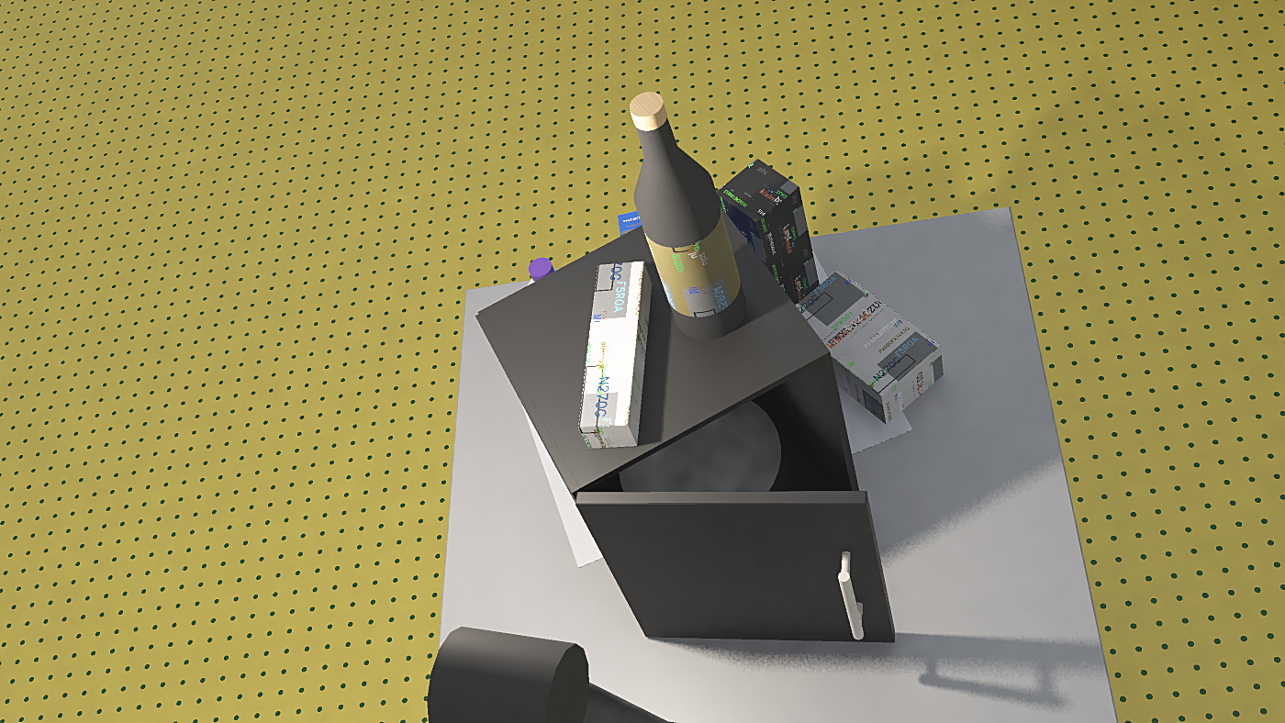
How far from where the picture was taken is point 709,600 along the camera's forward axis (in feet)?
5.071

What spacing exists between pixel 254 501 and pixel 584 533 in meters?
1.148

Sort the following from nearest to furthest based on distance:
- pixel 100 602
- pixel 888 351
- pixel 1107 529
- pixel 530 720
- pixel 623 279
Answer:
pixel 530 720 → pixel 623 279 → pixel 888 351 → pixel 1107 529 → pixel 100 602

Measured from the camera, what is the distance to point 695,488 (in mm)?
1733

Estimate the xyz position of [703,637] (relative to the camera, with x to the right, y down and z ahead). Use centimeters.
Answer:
(6.8, 30.9, 162.8)

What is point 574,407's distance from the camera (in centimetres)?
146.7

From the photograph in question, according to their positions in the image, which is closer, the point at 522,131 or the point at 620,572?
the point at 620,572

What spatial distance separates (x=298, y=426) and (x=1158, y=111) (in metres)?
1.735

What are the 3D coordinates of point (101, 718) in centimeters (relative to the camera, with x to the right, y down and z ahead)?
(-93.1, 61.5, 250.0)

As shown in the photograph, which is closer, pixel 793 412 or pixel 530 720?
pixel 530 720

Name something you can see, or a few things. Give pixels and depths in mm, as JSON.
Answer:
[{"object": "bottle", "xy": [685, 228], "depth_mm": 1338}]

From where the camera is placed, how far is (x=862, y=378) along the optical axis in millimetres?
1708

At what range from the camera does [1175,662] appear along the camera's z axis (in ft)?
7.024

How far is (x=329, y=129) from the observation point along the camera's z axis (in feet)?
10.628

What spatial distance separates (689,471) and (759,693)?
29.2 centimetres

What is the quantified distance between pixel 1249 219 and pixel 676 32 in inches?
49.53

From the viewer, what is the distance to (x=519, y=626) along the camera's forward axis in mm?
1697

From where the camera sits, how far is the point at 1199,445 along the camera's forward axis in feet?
7.647
